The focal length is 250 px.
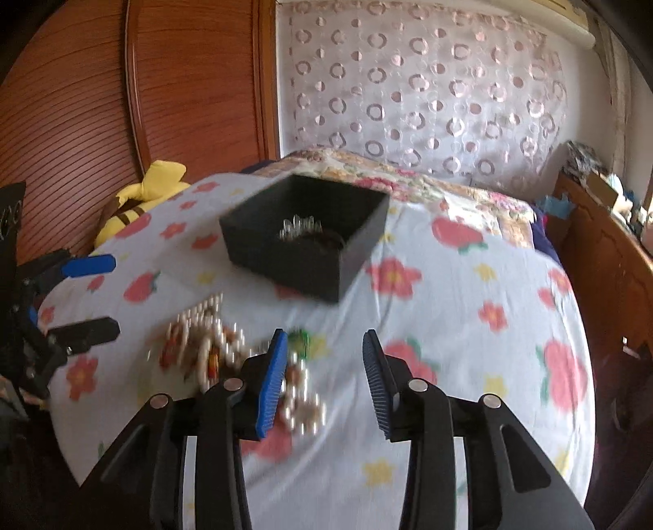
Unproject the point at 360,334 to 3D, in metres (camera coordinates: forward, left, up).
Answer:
(0.193, -0.028, -0.047)

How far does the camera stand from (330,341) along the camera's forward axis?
188mm

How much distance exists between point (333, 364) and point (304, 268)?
0.08m

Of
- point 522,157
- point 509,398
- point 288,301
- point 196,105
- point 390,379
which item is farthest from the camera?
point 522,157

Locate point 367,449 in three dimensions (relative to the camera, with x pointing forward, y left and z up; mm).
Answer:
(126, -26, -108)

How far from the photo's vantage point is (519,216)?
0.89 meters

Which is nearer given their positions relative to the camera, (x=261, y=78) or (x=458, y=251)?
(x=458, y=251)

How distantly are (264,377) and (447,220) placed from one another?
1.096 feet

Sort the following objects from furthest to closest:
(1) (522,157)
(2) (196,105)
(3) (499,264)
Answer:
(1) (522,157), (2) (196,105), (3) (499,264)

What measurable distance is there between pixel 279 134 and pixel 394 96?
3.735ft

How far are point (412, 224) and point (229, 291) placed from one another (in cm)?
23.8

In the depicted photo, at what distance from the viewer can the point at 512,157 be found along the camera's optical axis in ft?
4.49

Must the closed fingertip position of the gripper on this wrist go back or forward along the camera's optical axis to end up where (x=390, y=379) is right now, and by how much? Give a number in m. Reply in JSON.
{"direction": "back", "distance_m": 0.046}

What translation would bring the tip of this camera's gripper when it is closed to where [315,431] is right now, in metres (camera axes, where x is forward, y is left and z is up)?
(0.007, 0.008, -0.062)

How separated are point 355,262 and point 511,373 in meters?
0.17

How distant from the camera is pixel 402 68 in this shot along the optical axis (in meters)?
1.34

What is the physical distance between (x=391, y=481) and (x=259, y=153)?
1.47 meters

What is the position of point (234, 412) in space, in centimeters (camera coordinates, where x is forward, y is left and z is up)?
(6.6, 2.8, -4.3)

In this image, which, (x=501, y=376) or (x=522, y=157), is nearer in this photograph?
(x=501, y=376)

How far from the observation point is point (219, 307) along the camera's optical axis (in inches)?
8.34

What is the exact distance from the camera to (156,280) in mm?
237

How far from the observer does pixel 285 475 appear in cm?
11.4

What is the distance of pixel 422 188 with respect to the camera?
1.08m

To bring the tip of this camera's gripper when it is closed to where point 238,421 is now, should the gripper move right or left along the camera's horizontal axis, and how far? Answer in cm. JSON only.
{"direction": "left", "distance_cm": 2.7}

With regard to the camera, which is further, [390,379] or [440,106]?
[440,106]

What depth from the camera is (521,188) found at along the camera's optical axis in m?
1.47

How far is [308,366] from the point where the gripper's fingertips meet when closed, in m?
0.05
